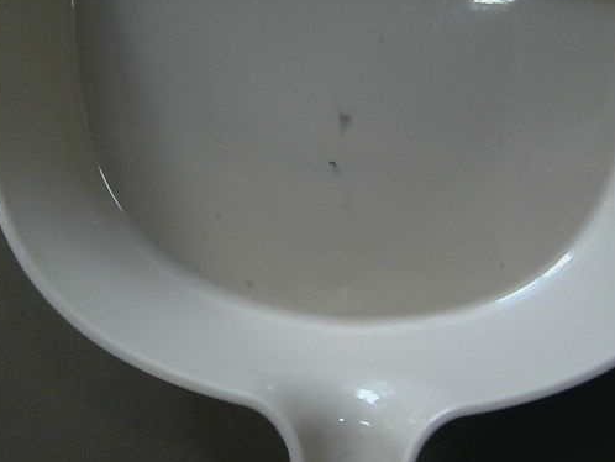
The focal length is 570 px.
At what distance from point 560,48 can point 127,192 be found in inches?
6.48

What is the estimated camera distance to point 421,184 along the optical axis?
0.21 meters

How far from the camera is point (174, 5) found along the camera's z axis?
206 millimetres

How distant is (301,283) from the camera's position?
0.20m

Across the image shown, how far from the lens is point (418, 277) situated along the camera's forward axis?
8.05 inches

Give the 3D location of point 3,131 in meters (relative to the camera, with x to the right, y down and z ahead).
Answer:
(-0.096, -0.031, 0.183)

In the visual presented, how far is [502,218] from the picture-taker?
0.20 m

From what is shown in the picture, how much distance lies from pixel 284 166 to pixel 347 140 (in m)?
0.02

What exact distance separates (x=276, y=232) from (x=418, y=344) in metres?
0.06

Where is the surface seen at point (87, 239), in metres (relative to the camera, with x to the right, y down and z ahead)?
(-0.073, 0.003, 0.192)

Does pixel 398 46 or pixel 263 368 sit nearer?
pixel 263 368

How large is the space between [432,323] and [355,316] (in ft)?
0.09

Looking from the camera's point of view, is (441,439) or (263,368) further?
(441,439)

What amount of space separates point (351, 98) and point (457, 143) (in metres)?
0.04

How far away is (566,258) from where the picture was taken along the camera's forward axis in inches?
8.05

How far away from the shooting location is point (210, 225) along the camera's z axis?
0.20m

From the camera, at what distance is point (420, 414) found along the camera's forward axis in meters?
0.15

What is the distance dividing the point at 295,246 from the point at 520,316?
0.266ft

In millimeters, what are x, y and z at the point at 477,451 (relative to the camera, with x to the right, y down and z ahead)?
(61, 79, 206)

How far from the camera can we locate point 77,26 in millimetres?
206

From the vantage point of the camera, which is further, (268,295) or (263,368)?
(268,295)
